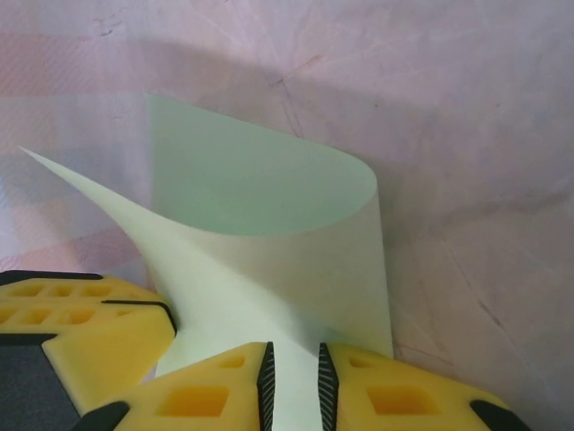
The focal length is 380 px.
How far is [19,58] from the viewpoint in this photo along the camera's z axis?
19.2 centimetres

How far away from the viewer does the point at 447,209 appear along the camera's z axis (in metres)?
0.064

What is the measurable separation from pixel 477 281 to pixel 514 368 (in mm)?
16

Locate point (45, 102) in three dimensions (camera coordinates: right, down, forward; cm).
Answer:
(-11.5, -5.4, 18.3)

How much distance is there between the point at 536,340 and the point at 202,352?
109mm

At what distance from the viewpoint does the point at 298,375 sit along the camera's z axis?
4.01 inches

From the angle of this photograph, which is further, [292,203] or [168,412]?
[292,203]

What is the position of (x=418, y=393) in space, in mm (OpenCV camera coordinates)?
(24, 32, 68)

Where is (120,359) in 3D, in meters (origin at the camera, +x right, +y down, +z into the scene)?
(-0.055, 0.047, 0.125)

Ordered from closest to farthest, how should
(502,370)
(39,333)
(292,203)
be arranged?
(502,370)
(292,203)
(39,333)

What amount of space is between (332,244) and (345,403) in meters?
0.030

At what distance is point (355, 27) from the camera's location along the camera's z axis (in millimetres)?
67

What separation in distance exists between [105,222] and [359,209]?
0.133 metres

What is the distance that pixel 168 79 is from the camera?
0.358 ft

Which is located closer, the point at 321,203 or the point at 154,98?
the point at 321,203

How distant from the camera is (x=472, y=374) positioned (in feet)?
0.224

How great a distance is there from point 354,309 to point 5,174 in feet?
0.968

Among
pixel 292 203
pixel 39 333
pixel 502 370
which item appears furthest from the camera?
pixel 39 333

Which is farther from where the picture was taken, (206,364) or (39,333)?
(39,333)

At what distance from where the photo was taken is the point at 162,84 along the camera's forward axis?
0.112 metres

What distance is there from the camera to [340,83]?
2.82 inches

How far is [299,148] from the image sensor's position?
82mm

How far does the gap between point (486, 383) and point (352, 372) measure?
0.024m
